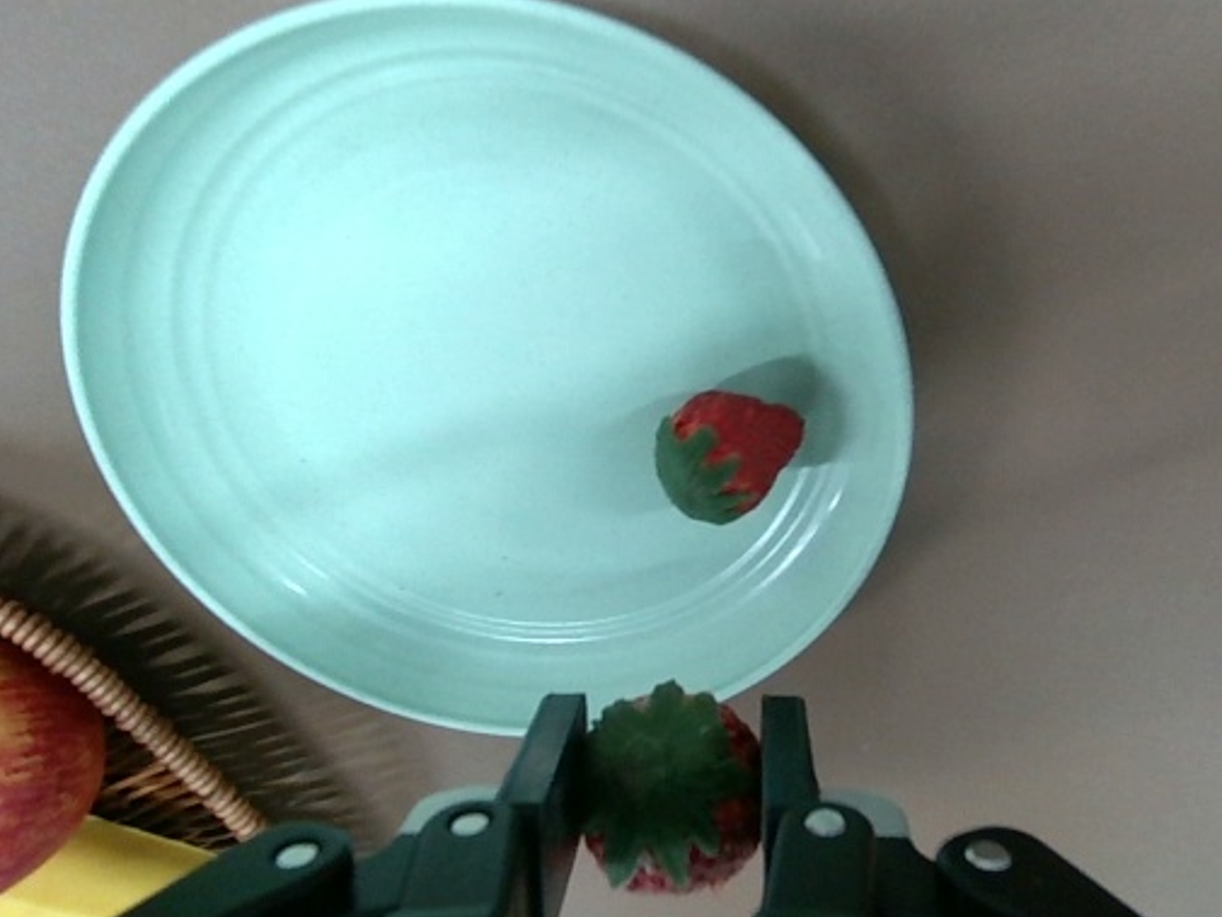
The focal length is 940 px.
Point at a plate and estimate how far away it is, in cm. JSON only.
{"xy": [289, 289], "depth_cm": 23.0}
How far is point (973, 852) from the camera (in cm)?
10.9
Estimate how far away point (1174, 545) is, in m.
0.262
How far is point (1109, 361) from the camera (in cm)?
23.7
